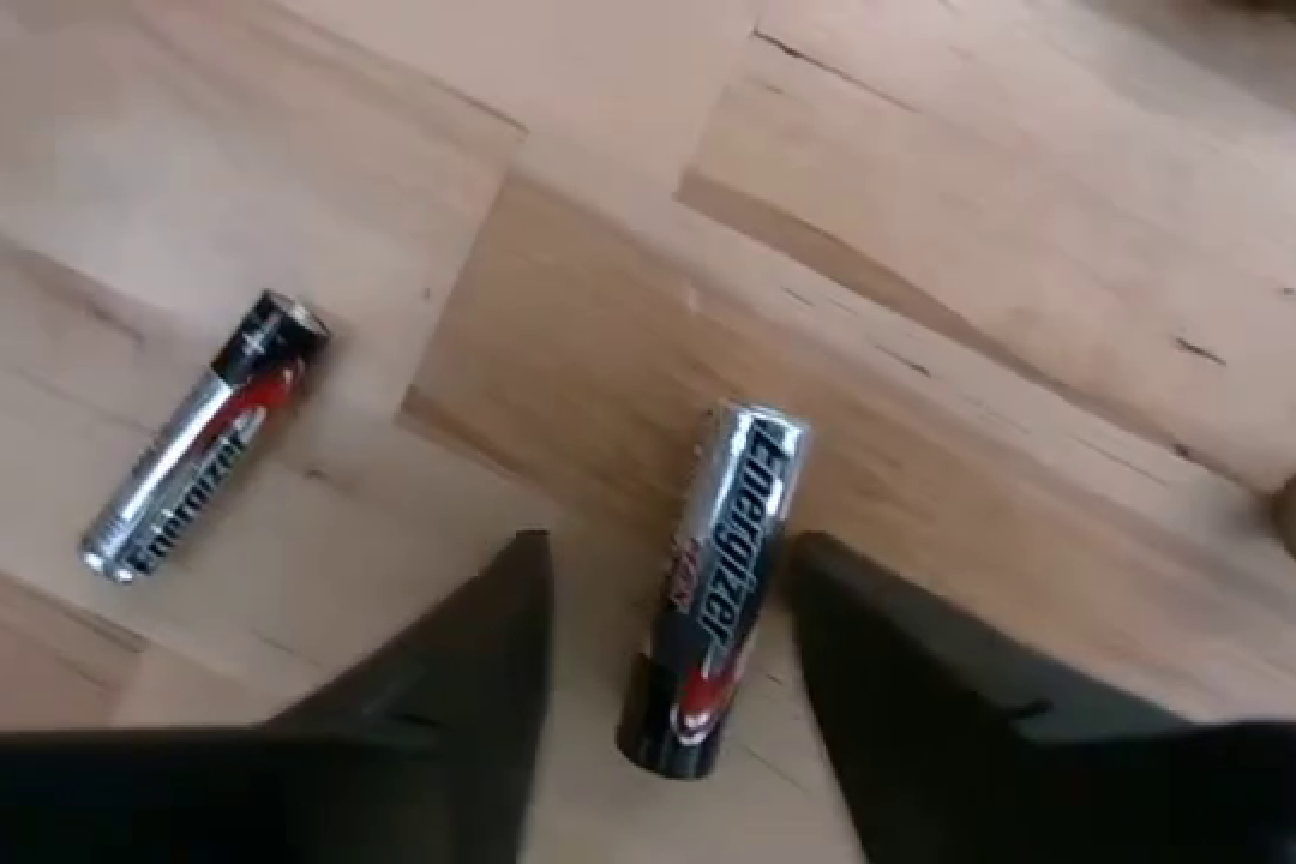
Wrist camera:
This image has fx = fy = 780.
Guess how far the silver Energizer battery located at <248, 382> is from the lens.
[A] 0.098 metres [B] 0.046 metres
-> [A]
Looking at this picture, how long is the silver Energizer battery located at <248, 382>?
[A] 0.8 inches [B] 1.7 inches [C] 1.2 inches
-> [B]
